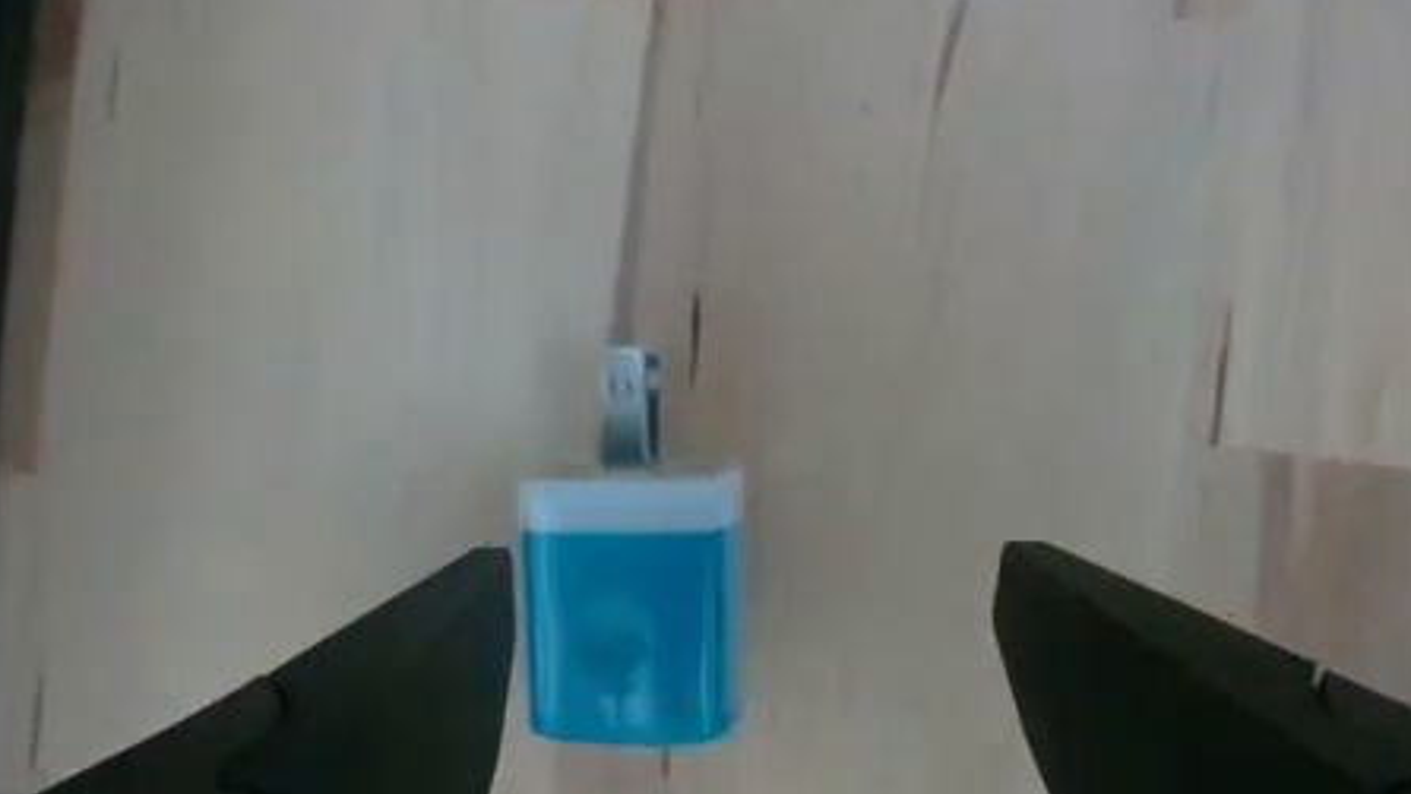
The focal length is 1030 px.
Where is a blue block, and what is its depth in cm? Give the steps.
Position in the image: (631, 533)
Endpoints: (629, 476), (629, 744)
Span in pixels = 744 - 476 = 268 px
Physical span ~ 3.4 cm
Distance = focal length * physical span / span in pixels = 1030 * 3.4 / 268 = 13.1 cm
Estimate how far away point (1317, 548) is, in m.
0.155
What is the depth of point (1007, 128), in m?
0.153
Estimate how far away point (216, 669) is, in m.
0.161
